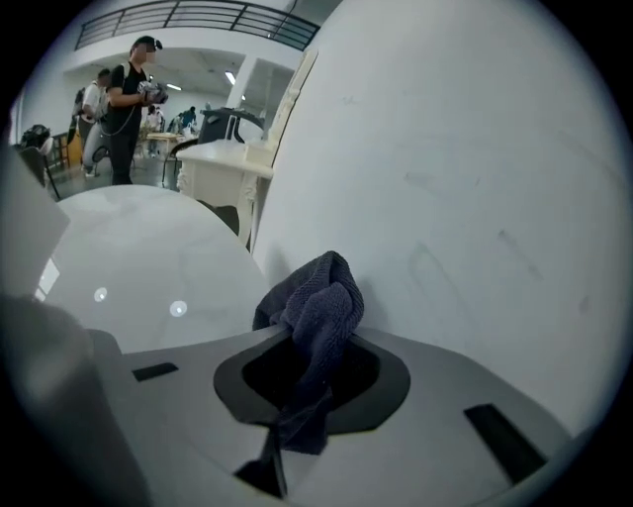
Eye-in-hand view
Input: Point (286, 143) or point (242, 355): which one is farther away from the camera?
Output: point (286, 143)
Input: Checking: how far is the cloth at (321, 296) from my camera right now?
Output: ~9.1cm
Input: Depth estimate for point (289, 138), please.
Output: ~49.7cm
